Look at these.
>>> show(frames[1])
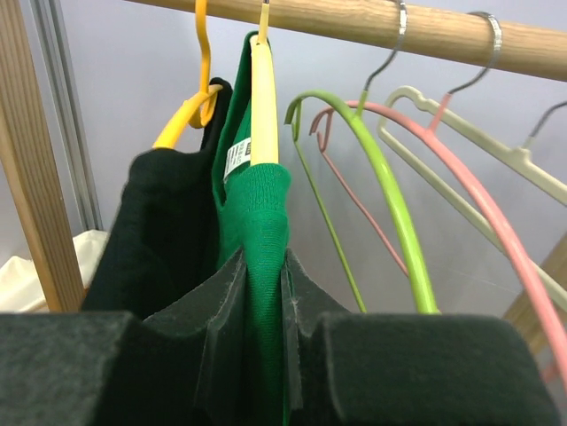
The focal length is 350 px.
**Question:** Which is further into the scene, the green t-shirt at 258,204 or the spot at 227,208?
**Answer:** The spot at 227,208

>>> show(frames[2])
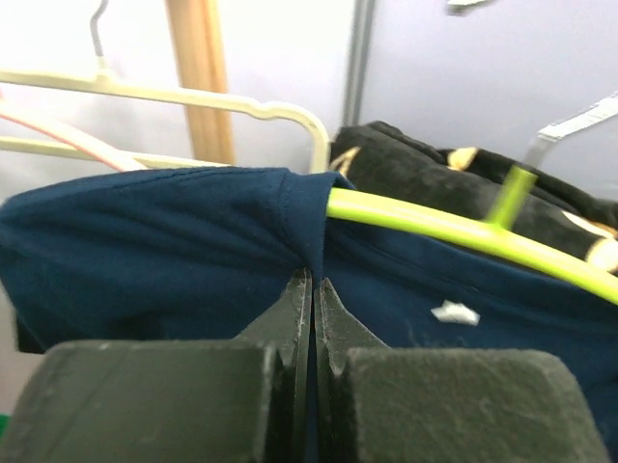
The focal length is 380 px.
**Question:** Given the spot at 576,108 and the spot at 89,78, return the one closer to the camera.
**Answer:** The spot at 89,78

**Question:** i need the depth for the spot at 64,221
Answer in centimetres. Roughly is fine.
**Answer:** 14 centimeters

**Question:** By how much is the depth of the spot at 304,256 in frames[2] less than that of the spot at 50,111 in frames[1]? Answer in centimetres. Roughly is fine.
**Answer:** 51 centimeters

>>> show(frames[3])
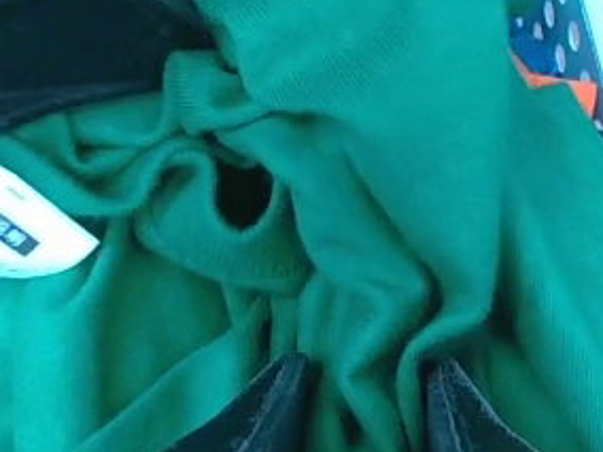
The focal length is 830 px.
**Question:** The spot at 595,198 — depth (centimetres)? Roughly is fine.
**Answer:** 14 centimeters

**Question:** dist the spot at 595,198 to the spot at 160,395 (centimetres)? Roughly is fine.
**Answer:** 8 centimeters

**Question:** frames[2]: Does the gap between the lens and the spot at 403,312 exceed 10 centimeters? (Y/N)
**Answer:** Y

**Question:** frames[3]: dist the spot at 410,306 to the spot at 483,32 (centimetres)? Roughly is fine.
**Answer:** 4 centimeters

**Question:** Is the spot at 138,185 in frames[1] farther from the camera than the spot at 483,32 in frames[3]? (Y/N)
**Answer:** Y

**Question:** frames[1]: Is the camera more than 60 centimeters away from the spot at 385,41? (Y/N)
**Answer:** N

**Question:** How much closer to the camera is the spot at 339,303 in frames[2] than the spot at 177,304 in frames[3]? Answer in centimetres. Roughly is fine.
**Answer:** 3 centimeters

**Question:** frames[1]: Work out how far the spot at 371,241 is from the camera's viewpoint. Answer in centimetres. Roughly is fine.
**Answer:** 57 centimeters

